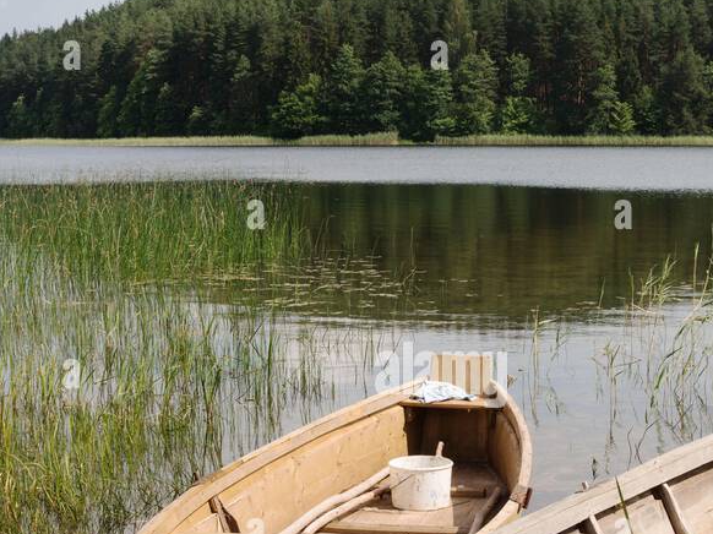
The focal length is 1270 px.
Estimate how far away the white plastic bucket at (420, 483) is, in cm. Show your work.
Edges: (389, 483), (451, 483)
Physical span: about 33.8 cm
Span in the image = 451 - 389 = 62 px
Depth = focal length * physical span / span in the image = 1270 * 33.8 / 62 = 692.4 cm
